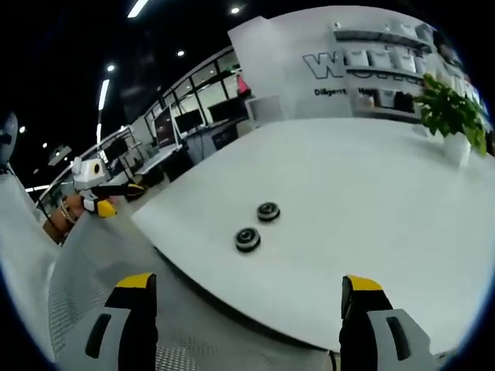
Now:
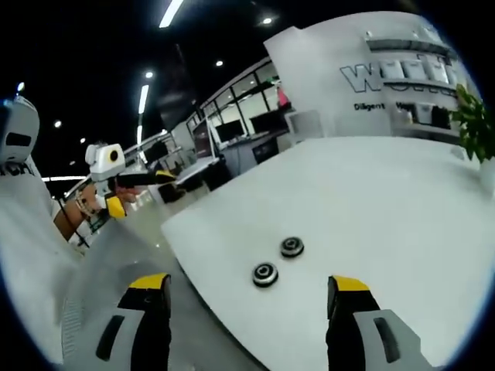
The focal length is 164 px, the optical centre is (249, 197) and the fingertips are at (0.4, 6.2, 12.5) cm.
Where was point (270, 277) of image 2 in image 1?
[253, 241]
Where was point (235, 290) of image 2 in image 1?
[219, 259]
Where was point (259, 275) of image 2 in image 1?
[242, 240]
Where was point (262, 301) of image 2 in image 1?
[250, 265]
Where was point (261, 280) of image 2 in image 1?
[244, 244]
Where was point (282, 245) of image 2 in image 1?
[259, 210]
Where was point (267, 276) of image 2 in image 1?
[250, 240]
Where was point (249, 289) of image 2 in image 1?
[233, 255]
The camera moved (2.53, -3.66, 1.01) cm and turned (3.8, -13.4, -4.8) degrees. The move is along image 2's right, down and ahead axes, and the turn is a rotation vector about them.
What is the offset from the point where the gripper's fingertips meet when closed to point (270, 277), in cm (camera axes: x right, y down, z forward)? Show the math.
In image 1: (253, 241)
Lens distortion: too large to triangulate
Depth by eye ≈ 22.6 cm
Right of the camera ≈ 3.3 cm
Down from the camera ≈ 12.2 cm
From the fingertips = (right, down, depth) − fingertips = (3.3, 12.2, 22.6) − (0.4, 6.2, 12.5) = (2.9, 6.0, 10.1) cm
Between the fingers? no
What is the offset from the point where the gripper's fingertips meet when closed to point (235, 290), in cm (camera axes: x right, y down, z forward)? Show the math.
In image 1: (219, 259)
Lens distortion: too large to triangulate
Depth by eye ≈ 24.3 cm
Right of the camera ≈ -2.3 cm
Down from the camera ≈ 15.6 cm
From the fingertips = (right, down, depth) − fingertips = (-2.3, 15.6, 24.3) − (0.4, 6.2, 12.5) = (-2.7, 9.4, 11.8) cm
Between the fingers? no
